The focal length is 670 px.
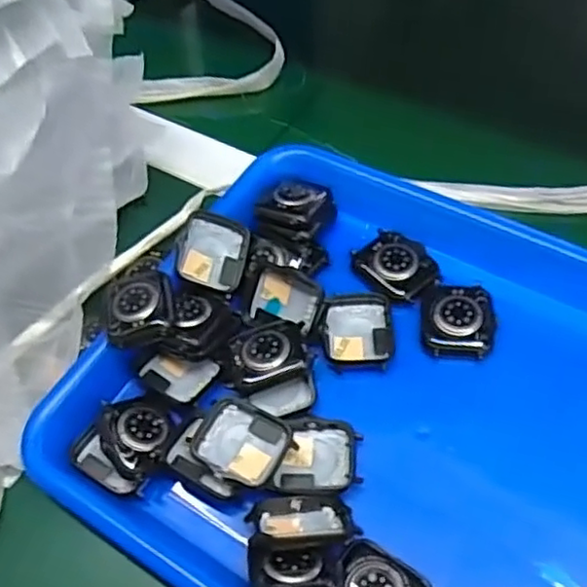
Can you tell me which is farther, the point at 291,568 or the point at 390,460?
the point at 390,460

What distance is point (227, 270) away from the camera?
378 millimetres

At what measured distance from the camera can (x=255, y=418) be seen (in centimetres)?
32.4

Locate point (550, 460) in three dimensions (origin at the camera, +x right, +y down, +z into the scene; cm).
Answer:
(12.5, 8.2, 32.1)

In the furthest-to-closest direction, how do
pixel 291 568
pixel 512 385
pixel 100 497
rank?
pixel 512 385, pixel 100 497, pixel 291 568

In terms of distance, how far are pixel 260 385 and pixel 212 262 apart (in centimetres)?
8.1

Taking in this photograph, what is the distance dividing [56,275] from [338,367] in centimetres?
17.9

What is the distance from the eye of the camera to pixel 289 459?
0.320 metres

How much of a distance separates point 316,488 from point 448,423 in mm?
74

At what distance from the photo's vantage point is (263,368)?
33.4 cm

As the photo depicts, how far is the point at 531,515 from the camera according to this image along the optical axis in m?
0.308

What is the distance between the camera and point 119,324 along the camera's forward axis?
336mm

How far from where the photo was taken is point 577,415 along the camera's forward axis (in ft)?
1.091

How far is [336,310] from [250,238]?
0.210 feet

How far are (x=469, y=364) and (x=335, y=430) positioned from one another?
3.12 inches

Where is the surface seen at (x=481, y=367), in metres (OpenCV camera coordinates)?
(0.097, 0.039, 0.346)

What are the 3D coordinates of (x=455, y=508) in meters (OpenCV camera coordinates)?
(0.076, 0.102, 0.308)

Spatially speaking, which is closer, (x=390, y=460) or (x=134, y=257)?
(x=390, y=460)

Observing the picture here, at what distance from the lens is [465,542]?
0.299 m

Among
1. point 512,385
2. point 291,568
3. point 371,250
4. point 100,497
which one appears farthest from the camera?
point 371,250

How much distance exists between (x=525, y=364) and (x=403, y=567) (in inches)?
4.89

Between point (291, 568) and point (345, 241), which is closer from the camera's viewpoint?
point (291, 568)

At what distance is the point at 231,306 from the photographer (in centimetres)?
36.2
